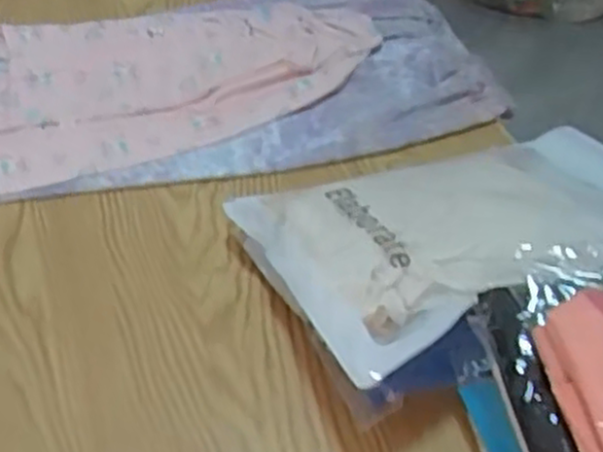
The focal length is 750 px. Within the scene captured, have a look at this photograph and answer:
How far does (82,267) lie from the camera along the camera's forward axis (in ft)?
2.05

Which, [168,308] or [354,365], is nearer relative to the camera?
[354,365]

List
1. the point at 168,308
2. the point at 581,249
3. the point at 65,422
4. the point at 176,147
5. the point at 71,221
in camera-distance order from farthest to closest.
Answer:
1. the point at 176,147
2. the point at 71,221
3. the point at 168,308
4. the point at 65,422
5. the point at 581,249

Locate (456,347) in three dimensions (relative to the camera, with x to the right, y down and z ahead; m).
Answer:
(0.104, 0.083, 0.545)

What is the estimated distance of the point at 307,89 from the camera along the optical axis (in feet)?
2.60

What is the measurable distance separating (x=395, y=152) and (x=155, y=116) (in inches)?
9.55

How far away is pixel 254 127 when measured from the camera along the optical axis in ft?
2.49

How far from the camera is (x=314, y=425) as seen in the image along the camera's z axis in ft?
1.74

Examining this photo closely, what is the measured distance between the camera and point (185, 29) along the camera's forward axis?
846 millimetres

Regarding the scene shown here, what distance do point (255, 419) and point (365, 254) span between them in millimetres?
139

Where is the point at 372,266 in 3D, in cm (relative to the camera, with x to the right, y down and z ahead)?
(4.6, 2.7, 52.8)

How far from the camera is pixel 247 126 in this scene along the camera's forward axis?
0.76m

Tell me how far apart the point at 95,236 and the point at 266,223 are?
16.8cm

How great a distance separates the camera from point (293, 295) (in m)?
0.54

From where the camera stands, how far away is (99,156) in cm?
71.3

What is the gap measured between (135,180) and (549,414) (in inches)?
16.86

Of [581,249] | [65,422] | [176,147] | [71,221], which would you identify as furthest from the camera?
[176,147]

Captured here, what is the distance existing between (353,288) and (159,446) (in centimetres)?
17.3

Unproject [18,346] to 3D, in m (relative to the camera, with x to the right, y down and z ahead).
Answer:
(-0.221, 0.094, 0.566)

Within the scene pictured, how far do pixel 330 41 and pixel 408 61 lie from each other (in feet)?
0.30

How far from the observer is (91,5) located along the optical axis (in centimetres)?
93.5

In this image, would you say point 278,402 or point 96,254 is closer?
point 278,402

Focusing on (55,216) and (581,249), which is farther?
(55,216)
